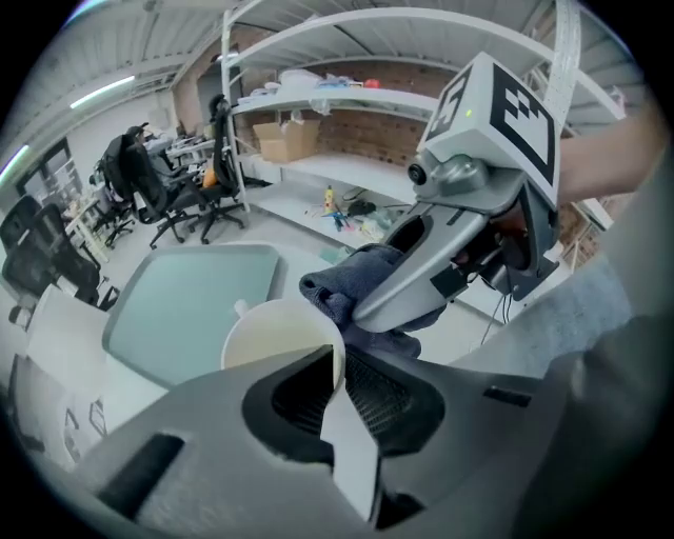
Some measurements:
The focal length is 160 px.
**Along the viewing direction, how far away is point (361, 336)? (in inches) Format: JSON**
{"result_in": 5}

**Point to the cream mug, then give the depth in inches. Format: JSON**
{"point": [276, 335], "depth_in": 5}

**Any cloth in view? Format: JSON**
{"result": true}

